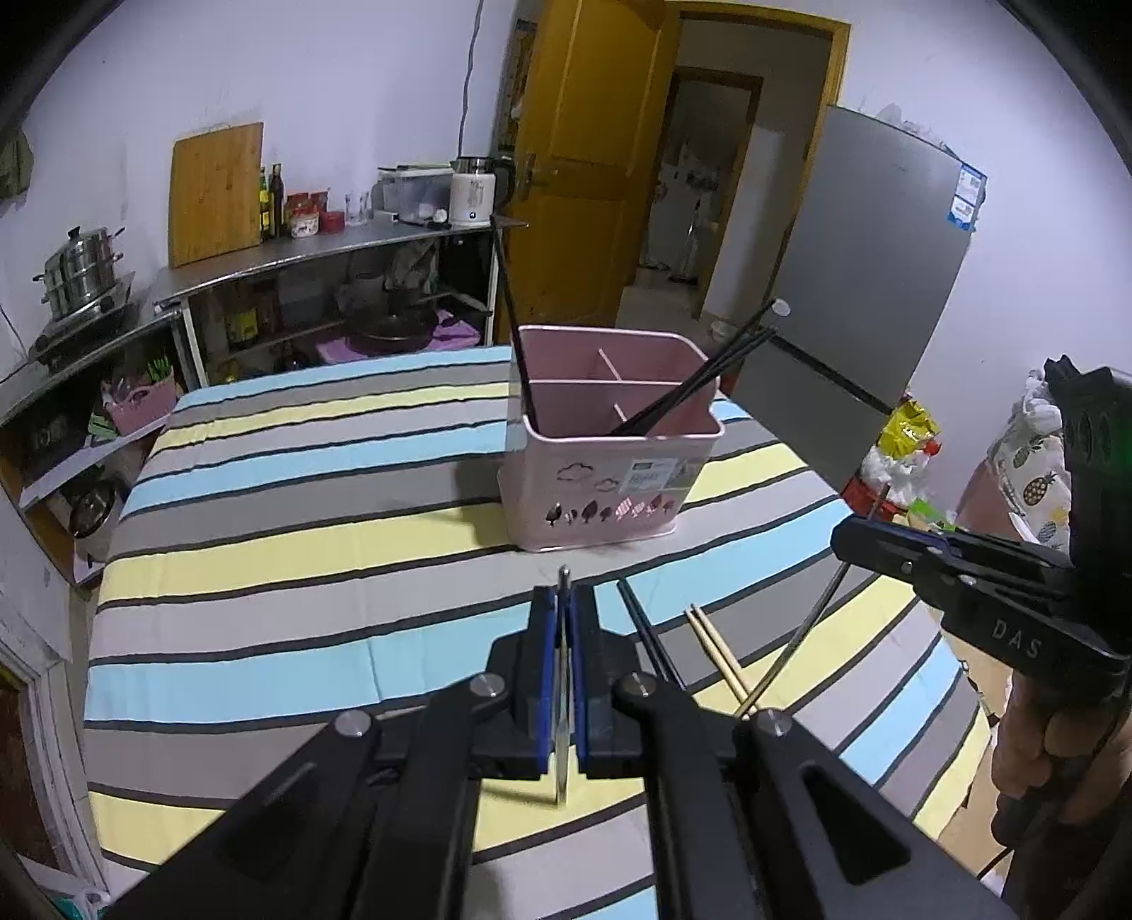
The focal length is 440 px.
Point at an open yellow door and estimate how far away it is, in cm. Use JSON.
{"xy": [588, 156], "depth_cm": 138.9}
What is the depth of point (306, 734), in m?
0.196
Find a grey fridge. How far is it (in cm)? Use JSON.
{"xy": [871, 269], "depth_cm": 82.9}
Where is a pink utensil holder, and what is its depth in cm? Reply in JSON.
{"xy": [609, 461], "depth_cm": 28.7}
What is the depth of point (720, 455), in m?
0.461
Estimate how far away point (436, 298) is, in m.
1.546
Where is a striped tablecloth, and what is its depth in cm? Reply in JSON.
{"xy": [284, 567], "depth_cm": 27.5}
